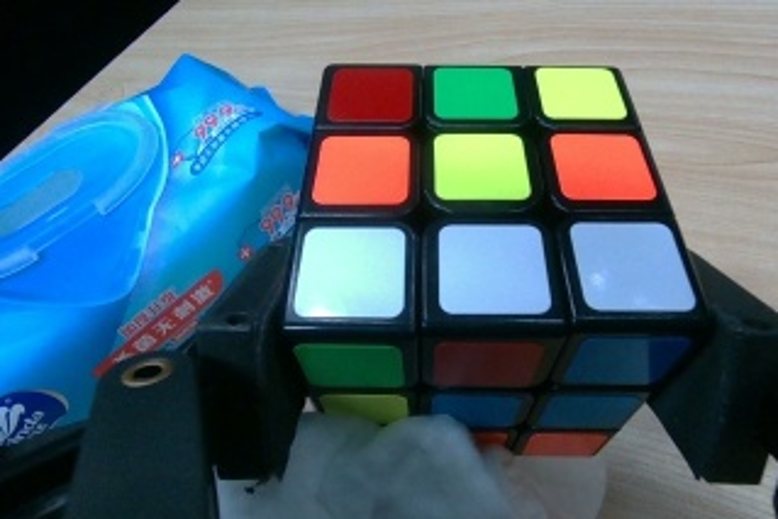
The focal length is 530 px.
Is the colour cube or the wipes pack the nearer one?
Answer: the colour cube
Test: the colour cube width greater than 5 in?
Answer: no
